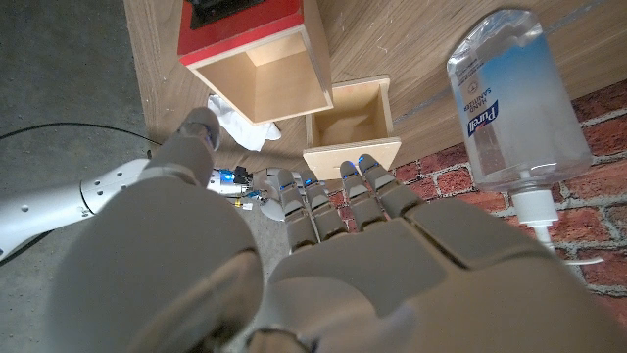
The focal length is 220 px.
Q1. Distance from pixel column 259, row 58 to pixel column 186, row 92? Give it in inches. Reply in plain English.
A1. ~5.8 inches

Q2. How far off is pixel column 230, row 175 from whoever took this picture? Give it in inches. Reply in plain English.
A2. About 18.0 inches from the camera.

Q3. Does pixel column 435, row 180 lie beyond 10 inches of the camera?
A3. Yes.

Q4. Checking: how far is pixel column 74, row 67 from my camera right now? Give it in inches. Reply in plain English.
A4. Around 29.3 inches.

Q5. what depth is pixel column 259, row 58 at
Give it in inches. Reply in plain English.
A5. It's roughly 12.0 inches from the lens.

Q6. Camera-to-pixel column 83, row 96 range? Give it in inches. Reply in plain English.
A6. Roughly 29.4 inches.

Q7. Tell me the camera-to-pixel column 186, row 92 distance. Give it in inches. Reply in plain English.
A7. That's 14.3 inches.

